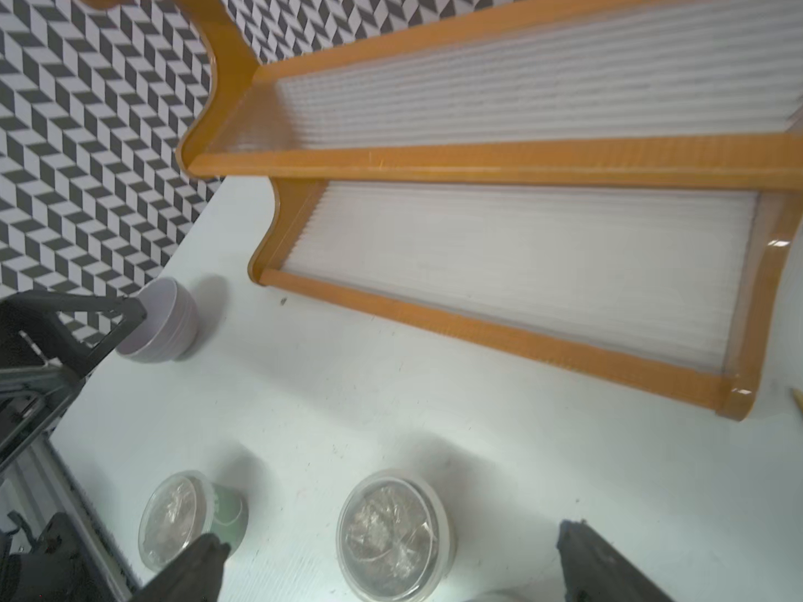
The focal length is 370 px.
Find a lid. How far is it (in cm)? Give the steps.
Location: (178, 519)
Edges: (139, 544), (206, 489)
Apparent span = sqrt((206 - 139)^2 + (544 - 489)^2) = 87 px
Physical span: about 7.9 cm
Depth = focal length * physical span / apparent span = 370 * 7.9 / 87 = 33.6 cm
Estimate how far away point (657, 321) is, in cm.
28.2
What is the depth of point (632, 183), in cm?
17.4
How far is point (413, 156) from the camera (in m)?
0.24
